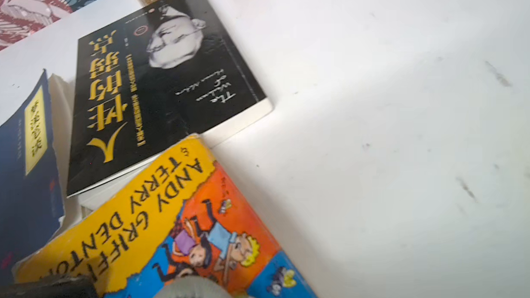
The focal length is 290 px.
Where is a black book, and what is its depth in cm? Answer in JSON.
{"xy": [166, 82], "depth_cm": 22.8}
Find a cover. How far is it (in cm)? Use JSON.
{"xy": [178, 225], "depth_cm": 15.0}
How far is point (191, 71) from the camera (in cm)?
22.5
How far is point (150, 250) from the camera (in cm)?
14.8
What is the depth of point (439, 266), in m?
0.12
